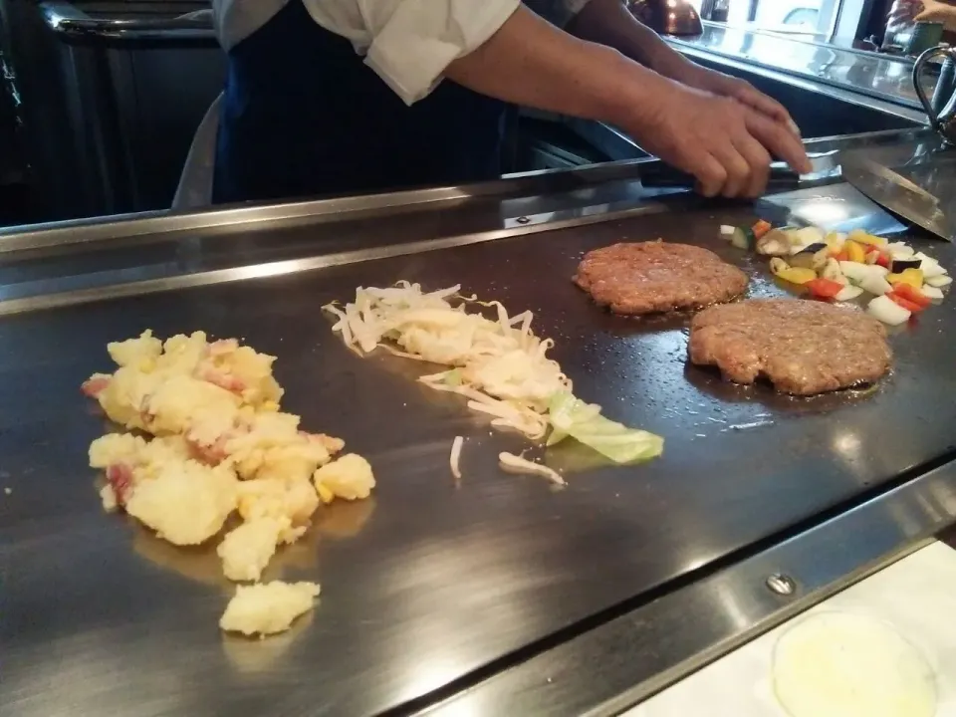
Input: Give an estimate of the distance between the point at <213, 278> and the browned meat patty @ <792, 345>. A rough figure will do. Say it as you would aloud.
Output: thirty-seven centimetres
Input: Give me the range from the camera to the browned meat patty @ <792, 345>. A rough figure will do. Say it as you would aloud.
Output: seventy-eight centimetres
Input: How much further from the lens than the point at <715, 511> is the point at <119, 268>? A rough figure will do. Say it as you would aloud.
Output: fifteen centimetres
